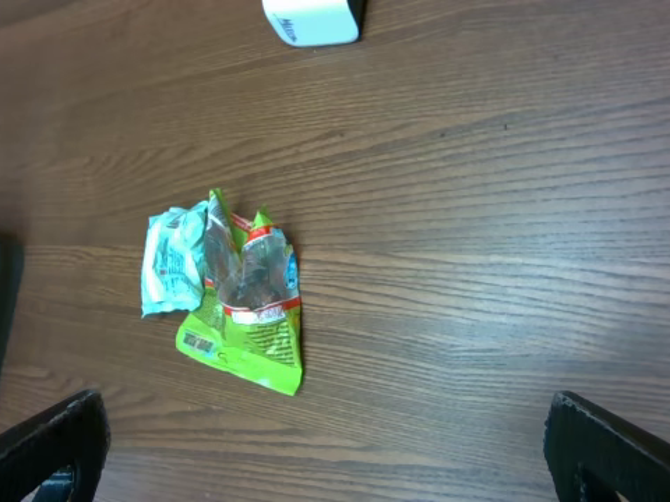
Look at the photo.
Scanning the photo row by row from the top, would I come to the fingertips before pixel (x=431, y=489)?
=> Yes.
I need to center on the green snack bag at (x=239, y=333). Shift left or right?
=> Left.
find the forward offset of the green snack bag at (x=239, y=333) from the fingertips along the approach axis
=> ~27 centimetres.
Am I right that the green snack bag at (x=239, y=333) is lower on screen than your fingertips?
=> No.
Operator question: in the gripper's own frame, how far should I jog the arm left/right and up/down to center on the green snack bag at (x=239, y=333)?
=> Left by 8 centimetres and down by 17 centimetres.
